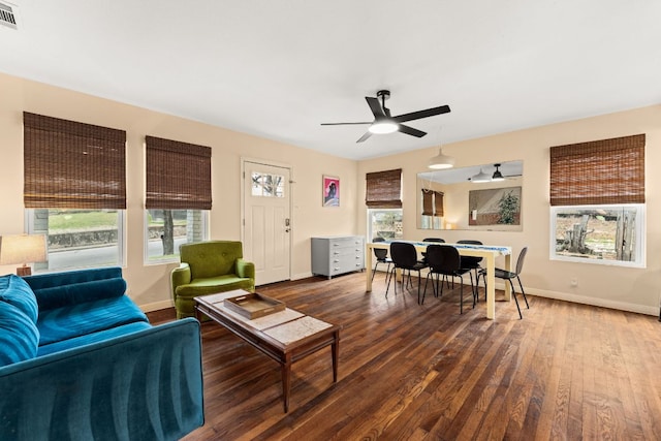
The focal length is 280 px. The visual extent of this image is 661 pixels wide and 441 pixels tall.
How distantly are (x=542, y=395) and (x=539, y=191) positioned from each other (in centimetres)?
316

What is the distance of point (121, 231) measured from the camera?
10.9 feet

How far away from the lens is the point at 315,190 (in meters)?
5.51

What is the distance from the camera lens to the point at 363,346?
252 centimetres

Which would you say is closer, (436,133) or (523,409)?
(523,409)

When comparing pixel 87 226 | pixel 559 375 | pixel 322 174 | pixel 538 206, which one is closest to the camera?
pixel 559 375

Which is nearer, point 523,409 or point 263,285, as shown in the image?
point 523,409

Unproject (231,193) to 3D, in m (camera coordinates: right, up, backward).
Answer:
(-1.49, 0.41, -4.26)

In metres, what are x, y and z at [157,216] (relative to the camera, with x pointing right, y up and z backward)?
(-2.22, 0.05, -3.60)

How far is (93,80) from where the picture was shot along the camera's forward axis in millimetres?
2748

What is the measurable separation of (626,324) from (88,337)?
4858mm

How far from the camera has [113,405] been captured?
3.69ft

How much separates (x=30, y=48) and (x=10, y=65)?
533mm

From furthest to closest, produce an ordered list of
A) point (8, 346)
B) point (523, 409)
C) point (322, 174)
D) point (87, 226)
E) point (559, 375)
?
point (322, 174), point (87, 226), point (559, 375), point (523, 409), point (8, 346)

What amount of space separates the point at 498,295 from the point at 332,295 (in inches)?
95.8

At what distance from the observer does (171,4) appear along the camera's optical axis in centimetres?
180

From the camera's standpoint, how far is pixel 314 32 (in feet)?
6.74

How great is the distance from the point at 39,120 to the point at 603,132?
640 centimetres

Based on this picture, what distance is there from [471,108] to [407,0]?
2.07m

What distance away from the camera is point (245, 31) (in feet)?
6.73

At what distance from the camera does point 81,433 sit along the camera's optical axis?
106 centimetres

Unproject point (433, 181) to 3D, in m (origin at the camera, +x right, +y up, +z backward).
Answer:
(1.88, 0.72, -5.16)
